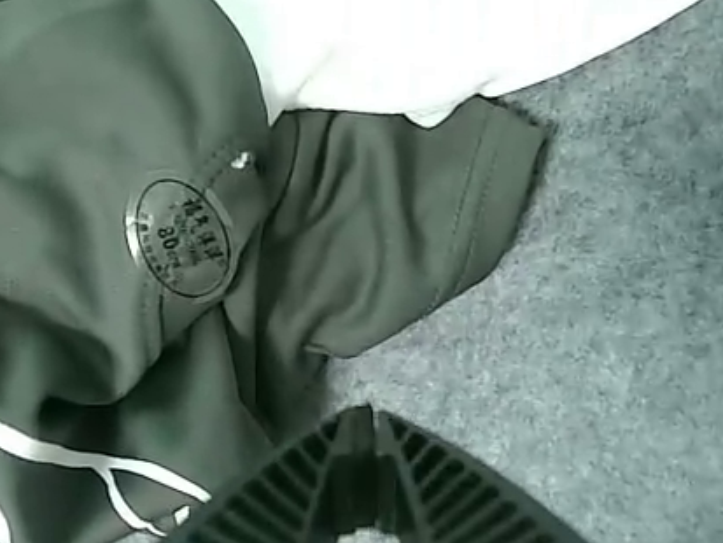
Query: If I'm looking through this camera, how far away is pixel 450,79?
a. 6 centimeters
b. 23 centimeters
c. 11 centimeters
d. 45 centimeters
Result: b
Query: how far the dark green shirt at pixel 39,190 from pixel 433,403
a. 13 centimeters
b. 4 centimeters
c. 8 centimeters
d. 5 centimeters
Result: a
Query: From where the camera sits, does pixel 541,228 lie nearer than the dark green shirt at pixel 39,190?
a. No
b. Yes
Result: a
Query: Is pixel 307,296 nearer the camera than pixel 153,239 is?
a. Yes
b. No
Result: b
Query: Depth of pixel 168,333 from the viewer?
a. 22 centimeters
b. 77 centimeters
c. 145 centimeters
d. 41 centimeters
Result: a
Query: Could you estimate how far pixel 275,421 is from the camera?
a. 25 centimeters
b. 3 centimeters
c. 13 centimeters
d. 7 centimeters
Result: a
